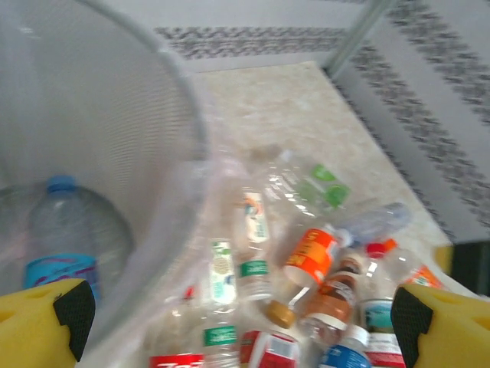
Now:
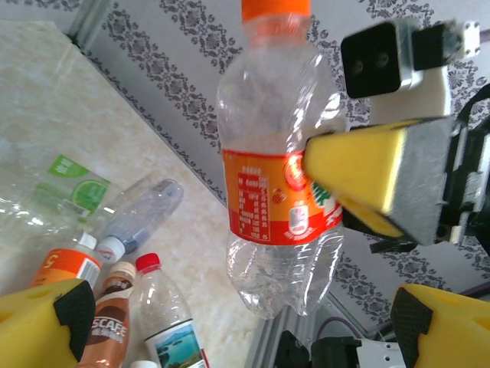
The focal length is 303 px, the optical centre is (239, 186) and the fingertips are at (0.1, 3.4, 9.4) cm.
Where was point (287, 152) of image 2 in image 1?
out of view
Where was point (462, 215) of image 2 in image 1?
out of view
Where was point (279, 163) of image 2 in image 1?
out of view
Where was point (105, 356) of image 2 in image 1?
[342, 309]
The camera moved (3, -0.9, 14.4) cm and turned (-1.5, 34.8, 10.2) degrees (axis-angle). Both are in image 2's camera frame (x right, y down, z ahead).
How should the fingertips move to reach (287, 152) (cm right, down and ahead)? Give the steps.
Same point in image 1: out of view, so can't triangulate
Depth by eye: about 12.3 cm
Right of the camera = (x - centre x) * depth / focal length = (287 - 239) * 12.3 / 303 = 1.9 cm
Down from the camera = (y - centre y) * depth / focal length = (152 - 186) * 12.3 / 303 = -1.4 cm
From the fingertips = (right, down, depth) - fingertips = (1.9, -1.4, 12.3) - (0.1, 3.4, 9.4) = (1.8, -4.8, 2.9) cm
Would closing now pinch that exact spot? no
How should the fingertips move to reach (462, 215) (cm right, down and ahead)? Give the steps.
Same point in image 1: out of view, so can't triangulate
Depth by eye: about 15.2 cm
Right of the camera: about 11.4 cm
Down from the camera: about 1.5 cm
From the fingertips = (right, down, depth) - fingertips = (11.4, 1.5, 15.2) - (0.1, 3.4, 9.4) = (11.3, -1.9, 5.8) cm
Would closing now pinch that exact spot? no
